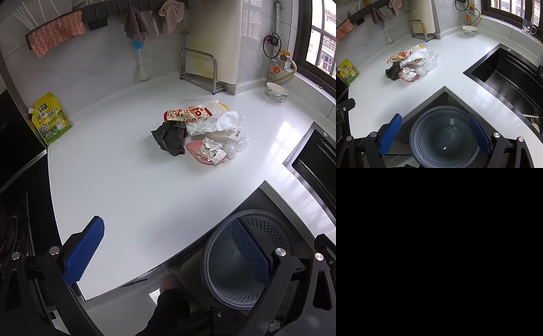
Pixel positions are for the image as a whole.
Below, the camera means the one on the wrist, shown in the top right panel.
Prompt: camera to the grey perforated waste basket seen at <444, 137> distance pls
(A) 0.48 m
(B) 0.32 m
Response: A

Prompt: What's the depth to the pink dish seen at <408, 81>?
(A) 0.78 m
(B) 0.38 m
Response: B

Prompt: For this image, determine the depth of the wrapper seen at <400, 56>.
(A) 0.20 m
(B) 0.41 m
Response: B

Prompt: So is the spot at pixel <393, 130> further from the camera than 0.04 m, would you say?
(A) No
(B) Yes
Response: B

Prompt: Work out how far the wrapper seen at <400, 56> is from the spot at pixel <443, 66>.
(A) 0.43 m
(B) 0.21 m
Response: B

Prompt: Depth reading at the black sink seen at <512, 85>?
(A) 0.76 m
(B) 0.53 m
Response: B

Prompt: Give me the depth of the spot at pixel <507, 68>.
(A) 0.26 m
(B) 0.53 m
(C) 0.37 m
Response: B

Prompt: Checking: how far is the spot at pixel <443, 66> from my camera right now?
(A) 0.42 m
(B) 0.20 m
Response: A

